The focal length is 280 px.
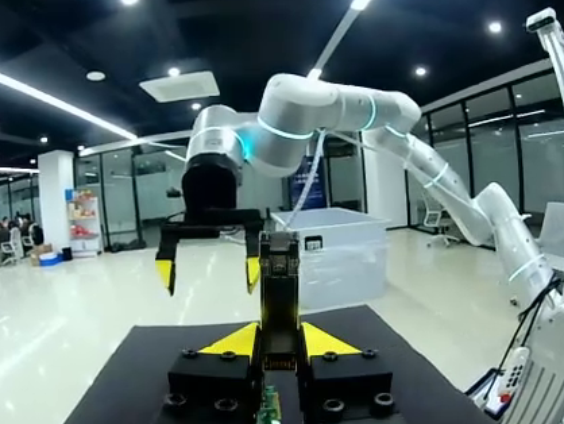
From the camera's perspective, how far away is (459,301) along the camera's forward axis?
2.19m

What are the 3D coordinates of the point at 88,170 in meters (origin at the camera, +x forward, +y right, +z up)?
(5.202, -4.293, 0.938)

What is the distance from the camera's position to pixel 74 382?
4.170 feet

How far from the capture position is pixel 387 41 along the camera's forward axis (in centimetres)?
273.5

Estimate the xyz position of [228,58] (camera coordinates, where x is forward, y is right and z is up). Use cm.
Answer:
(306.4, -65.4, 186.6)

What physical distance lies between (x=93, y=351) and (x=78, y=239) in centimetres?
427.7

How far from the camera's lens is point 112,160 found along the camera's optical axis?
5239 mm

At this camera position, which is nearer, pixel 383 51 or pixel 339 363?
pixel 339 363

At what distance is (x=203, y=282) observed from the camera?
3.33m

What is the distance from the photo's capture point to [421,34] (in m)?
2.48

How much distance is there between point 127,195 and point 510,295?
6479mm

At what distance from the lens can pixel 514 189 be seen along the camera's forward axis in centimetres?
304.1

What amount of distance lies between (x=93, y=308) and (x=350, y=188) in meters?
4.99

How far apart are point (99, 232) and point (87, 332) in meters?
3.77

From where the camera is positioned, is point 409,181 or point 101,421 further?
point 409,181

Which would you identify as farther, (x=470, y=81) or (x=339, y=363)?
(x=470, y=81)

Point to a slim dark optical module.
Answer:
(281, 288)

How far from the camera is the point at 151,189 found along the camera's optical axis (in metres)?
5.41
